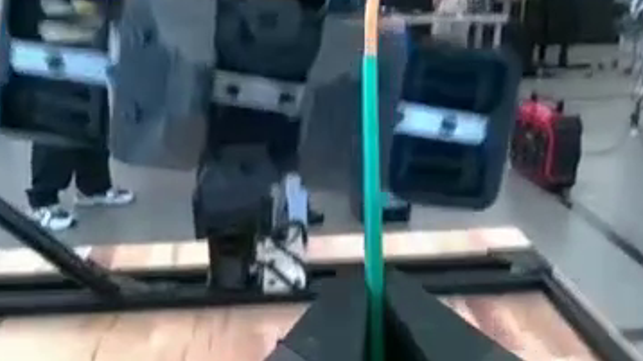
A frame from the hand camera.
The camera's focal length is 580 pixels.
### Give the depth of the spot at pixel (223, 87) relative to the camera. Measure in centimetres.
20.5 centimetres

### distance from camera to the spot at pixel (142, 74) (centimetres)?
18.4 centimetres

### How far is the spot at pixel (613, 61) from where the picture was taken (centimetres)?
493.8 centimetres

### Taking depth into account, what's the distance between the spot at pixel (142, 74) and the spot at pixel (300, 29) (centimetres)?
5.8 centimetres

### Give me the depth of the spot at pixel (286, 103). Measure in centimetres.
21.0 centimetres

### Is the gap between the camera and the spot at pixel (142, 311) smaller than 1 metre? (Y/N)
Y

